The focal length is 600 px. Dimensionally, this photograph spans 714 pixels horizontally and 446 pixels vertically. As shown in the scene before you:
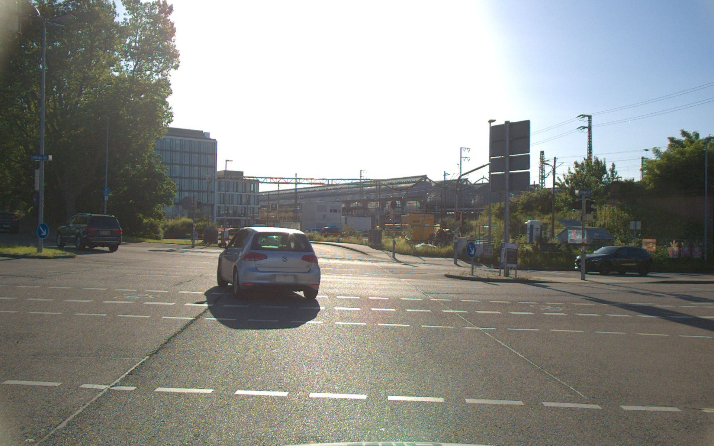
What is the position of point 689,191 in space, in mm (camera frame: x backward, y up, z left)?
(-45892, 2064, -24990)

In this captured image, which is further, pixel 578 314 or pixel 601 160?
pixel 601 160

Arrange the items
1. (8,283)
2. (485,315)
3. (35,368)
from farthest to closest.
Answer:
(8,283) > (485,315) > (35,368)

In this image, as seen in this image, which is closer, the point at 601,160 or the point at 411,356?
the point at 411,356

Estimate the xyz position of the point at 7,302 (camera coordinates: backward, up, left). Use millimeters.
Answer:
(-10772, -1420, 6372)

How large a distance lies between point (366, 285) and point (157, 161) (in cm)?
4127

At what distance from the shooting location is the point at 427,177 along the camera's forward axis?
51652 mm

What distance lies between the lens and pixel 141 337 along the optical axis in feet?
26.0

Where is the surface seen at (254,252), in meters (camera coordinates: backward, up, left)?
(-11.65, -0.62, 2.10)

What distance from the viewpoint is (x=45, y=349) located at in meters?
7.03

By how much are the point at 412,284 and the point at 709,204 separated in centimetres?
3678

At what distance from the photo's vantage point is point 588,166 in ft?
247

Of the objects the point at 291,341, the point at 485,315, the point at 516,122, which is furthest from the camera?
the point at 516,122

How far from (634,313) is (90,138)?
141 feet

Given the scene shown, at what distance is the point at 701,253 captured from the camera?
41.5 meters

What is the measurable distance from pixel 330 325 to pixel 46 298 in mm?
5839

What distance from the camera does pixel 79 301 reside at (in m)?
11.1

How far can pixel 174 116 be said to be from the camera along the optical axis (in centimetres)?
5417

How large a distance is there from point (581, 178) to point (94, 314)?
6321 centimetres

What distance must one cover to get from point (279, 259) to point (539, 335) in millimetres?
5033

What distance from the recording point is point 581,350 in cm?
784

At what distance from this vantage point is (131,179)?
50.6 meters

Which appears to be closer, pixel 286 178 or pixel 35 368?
pixel 35 368
